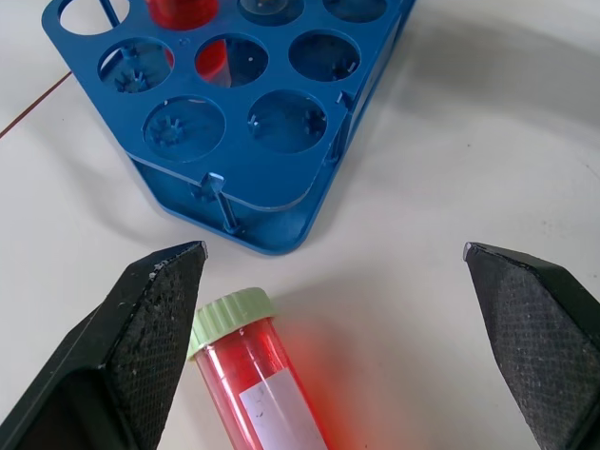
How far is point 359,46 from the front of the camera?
151 mm

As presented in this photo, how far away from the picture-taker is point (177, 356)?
79mm

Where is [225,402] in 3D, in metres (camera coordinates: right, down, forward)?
(-0.025, 0.060, 0.126)

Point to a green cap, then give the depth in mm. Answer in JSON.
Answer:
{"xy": [232, 317], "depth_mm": 134}

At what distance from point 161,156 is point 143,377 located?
0.085 m

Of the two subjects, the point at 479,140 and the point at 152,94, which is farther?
the point at 479,140

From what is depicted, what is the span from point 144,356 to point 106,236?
0.125m

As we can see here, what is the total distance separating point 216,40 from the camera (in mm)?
155

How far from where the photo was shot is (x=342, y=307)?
15.9 cm

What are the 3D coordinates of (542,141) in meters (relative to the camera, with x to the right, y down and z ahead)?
(0.127, -0.044, 0.194)

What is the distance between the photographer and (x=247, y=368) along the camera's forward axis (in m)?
0.128

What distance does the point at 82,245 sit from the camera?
0.561ft

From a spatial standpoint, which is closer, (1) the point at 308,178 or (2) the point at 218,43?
(1) the point at 308,178

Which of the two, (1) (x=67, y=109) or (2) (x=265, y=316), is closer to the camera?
(2) (x=265, y=316)

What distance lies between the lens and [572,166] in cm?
18.8

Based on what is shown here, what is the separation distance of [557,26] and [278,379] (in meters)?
0.259

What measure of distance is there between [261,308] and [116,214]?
88 millimetres

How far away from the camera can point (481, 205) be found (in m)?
0.179
